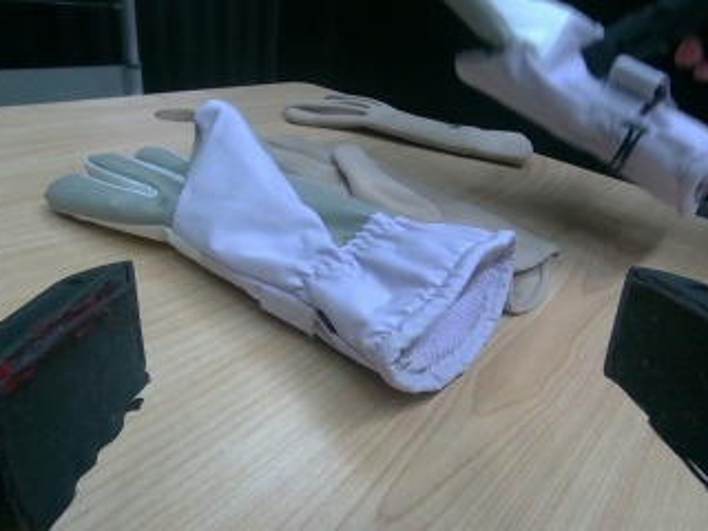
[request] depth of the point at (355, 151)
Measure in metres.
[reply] 0.378
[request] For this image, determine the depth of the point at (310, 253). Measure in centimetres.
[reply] 19.8
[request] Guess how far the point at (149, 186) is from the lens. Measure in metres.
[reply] 0.253
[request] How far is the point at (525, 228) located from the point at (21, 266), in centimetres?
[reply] 29.6
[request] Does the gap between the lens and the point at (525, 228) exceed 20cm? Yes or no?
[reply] Yes.
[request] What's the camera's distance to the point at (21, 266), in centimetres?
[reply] 21.3
